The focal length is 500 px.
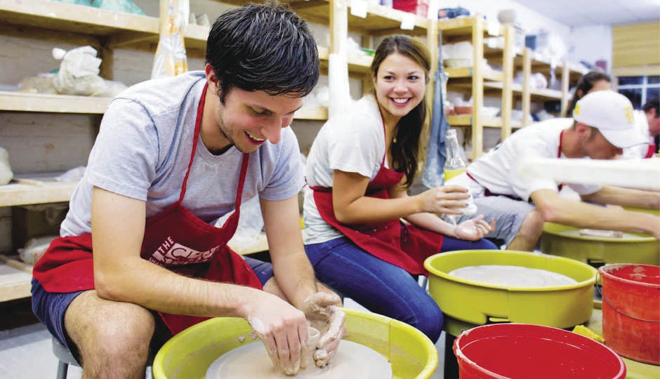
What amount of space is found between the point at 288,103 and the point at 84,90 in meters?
1.54

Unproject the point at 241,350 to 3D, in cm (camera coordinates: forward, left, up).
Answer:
(124, 22, -40)

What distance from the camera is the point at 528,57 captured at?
5.33m

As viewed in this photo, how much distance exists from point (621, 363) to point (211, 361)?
0.88m

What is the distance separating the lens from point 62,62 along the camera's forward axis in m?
2.22

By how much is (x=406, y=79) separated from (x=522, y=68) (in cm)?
512

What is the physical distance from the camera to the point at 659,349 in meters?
1.21

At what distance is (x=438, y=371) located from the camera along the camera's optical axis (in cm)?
200

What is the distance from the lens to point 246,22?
109 cm

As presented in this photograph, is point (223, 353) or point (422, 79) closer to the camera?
point (223, 353)

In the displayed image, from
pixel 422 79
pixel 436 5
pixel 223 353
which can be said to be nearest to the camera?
pixel 223 353

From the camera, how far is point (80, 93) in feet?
7.43

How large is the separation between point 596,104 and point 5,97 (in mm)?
2403

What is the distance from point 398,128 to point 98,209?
1.33 meters

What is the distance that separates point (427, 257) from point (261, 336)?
1.00 meters

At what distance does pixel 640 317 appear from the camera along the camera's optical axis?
48.1 inches

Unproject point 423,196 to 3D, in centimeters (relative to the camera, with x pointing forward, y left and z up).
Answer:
(178, -33, -3)

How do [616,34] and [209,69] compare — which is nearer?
[209,69]

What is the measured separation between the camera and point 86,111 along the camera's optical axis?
2.23 metres

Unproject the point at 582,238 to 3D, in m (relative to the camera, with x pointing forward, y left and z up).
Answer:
(2.09, -1.05, -0.21)

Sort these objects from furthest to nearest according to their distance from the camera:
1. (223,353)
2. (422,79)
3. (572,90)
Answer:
(572,90), (422,79), (223,353)

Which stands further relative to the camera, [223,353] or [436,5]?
[436,5]

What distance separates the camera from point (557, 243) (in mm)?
2209
